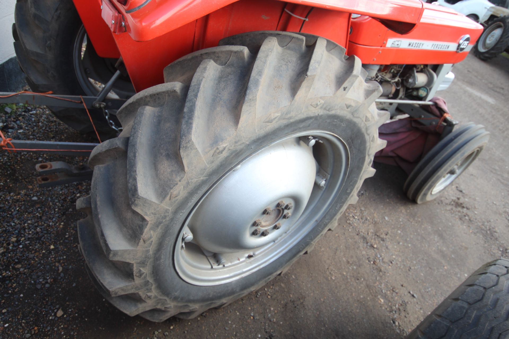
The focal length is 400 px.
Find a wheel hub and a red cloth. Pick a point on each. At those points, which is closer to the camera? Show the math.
Wheel hub: at (261, 208), depth ≈ 147.5 cm
Red cloth: at (410, 138), depth ≈ 256.4 cm
Compare the depths: 147.5 < 256.4
Closer to the camera: wheel hub
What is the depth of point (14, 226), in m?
1.85
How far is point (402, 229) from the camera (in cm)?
237.6
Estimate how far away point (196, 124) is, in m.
1.10
